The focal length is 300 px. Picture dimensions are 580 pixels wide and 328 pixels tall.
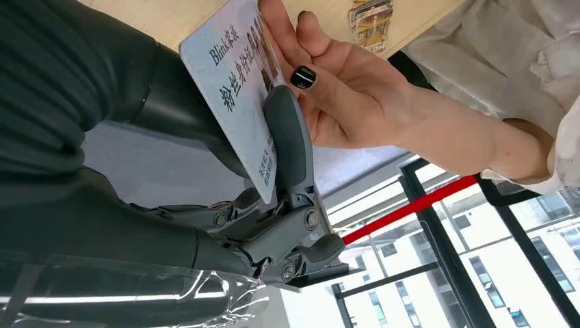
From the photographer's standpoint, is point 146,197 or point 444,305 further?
point 444,305

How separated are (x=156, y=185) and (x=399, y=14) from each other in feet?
6.870

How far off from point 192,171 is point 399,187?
250.9cm

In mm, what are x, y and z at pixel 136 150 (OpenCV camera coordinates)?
(-909, -103, 1745)

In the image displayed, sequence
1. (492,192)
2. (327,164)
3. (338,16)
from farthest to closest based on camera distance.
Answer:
(327,164) → (492,192) → (338,16)

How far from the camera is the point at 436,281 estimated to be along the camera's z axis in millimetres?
3061

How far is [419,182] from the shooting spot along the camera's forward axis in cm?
335.0

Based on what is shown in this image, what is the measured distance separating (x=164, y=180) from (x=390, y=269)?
8.817 ft

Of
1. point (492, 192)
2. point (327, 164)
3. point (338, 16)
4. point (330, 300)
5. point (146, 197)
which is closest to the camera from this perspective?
point (338, 16)

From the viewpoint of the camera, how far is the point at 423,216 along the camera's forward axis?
10.297ft

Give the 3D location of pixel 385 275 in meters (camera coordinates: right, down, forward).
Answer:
(1.129, 1.259, 3.441)

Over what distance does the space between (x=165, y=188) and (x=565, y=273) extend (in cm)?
332.2

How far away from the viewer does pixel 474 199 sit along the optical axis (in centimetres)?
307.9

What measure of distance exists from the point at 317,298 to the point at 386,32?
11.092 ft

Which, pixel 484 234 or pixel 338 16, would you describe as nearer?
pixel 338 16

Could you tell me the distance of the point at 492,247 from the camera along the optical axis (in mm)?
2830

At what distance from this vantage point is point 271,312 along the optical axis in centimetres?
295.3

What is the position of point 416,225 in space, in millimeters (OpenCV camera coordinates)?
(1456, 662, 3347)

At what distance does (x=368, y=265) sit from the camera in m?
3.606

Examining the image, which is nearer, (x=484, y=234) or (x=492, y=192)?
(x=492, y=192)

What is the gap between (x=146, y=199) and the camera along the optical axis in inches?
90.17

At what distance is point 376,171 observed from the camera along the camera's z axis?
11.132 feet

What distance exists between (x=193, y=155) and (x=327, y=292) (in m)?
2.563
